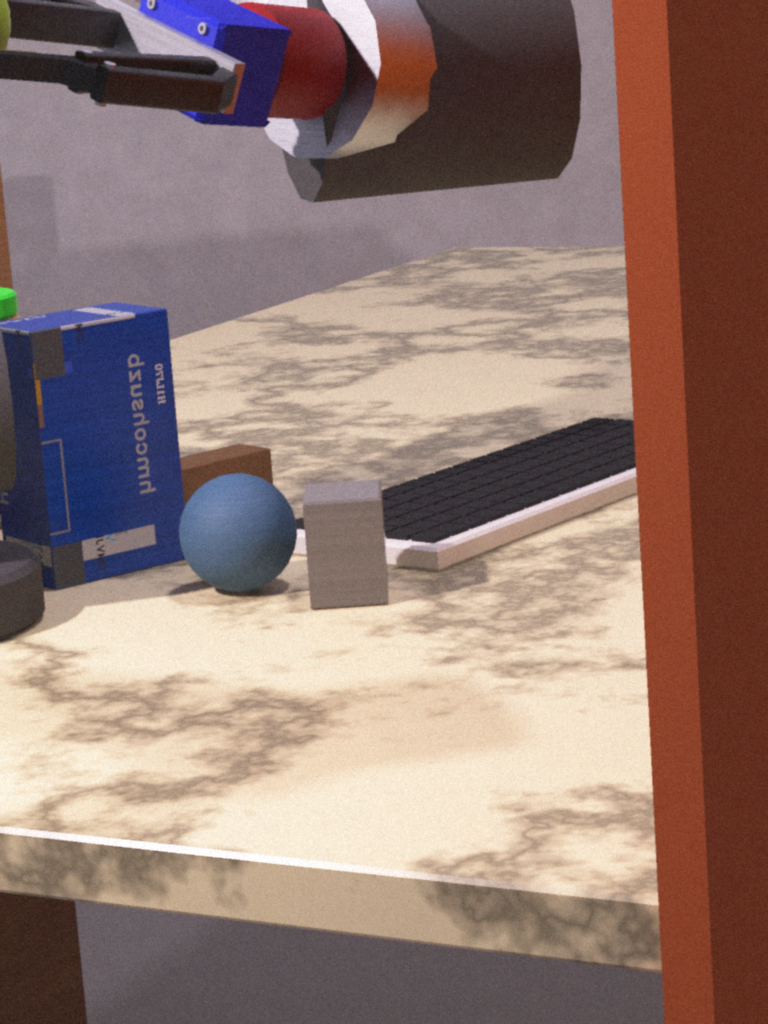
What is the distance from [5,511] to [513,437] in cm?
45.4

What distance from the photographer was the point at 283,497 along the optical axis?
1514 mm

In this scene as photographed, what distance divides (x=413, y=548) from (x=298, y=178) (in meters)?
0.355

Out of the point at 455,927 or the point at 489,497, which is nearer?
the point at 455,927

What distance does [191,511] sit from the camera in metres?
1.502

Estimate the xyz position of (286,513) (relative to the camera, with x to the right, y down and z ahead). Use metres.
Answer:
(-0.055, 0.001, 1.505)

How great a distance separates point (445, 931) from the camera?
1.057 meters

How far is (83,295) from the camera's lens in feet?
16.515

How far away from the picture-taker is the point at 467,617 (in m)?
1.433

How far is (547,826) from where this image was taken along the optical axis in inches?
43.31

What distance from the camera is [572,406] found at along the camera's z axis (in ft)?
6.593

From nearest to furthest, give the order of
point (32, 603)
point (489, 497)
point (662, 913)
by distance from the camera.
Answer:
point (662, 913), point (32, 603), point (489, 497)

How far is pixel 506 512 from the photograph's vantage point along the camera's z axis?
160.4 cm

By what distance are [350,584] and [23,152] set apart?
3625 mm

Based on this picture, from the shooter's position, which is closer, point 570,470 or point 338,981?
point 570,470

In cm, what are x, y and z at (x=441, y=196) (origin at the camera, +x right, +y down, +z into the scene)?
(10.9, -59.8, 509.5)
